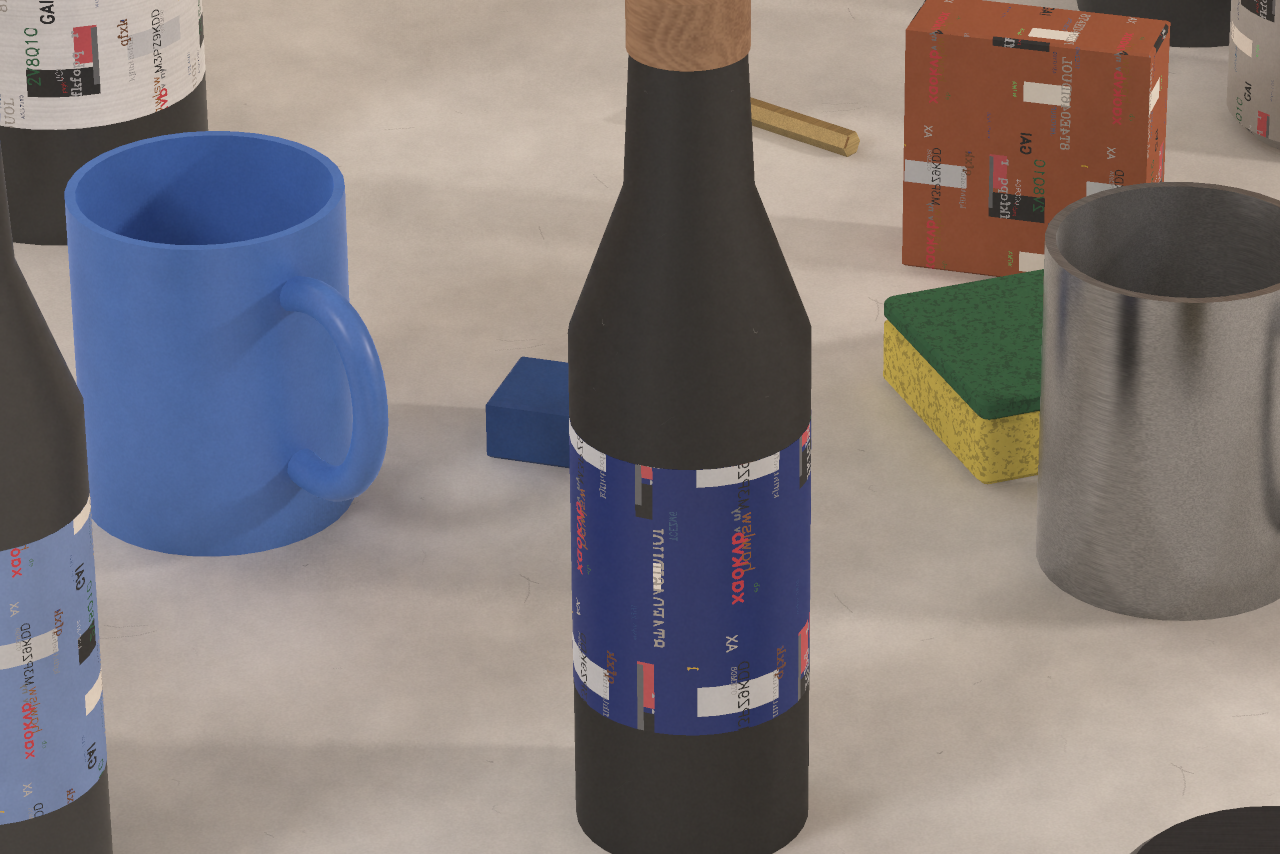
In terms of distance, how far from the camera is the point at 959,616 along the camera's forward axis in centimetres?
146.1

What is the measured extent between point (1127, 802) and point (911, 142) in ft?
1.055

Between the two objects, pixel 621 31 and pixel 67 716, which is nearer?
pixel 67 716

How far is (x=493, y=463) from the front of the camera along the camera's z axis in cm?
154.2

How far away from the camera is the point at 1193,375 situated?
56.01 inches

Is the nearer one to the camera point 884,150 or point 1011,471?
point 1011,471

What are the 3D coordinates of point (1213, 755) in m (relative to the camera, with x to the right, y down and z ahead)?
(0.150, 0.086, 1.395)

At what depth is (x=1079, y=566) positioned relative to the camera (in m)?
1.464

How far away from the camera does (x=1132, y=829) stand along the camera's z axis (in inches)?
53.67

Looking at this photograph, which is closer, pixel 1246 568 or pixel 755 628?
pixel 755 628

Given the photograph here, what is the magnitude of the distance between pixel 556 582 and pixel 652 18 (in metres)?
0.264

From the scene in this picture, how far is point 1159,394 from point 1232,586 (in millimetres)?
64

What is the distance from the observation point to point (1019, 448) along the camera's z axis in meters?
1.524

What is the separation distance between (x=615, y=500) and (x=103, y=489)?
24.5 centimetres

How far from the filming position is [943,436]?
1.546 metres

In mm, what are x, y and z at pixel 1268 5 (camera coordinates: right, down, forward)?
(201, -135, 1703)

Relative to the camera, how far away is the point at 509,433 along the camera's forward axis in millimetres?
1539
